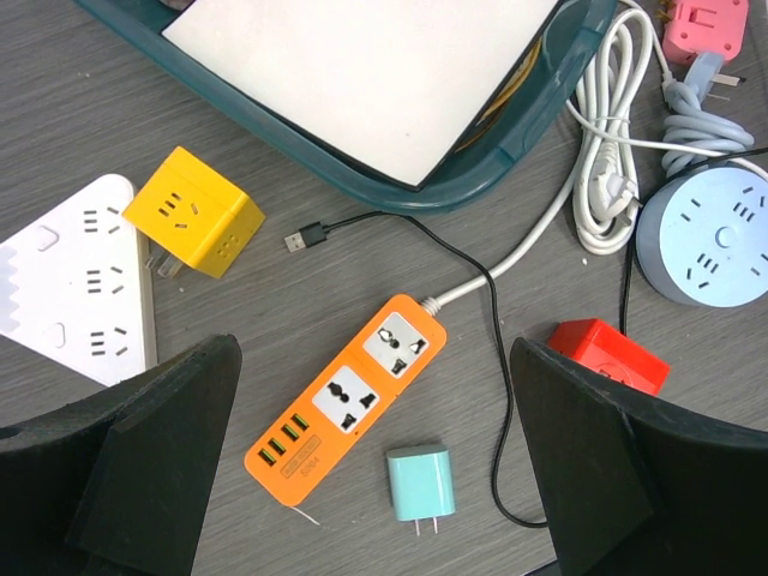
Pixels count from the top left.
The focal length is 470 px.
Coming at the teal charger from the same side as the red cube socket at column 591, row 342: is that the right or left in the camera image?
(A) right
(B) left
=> (A)
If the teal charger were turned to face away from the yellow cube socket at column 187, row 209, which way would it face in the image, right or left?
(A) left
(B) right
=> (B)
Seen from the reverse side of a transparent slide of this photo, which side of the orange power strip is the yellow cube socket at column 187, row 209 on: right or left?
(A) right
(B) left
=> (A)
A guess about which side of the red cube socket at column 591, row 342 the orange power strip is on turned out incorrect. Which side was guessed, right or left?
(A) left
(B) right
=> (B)
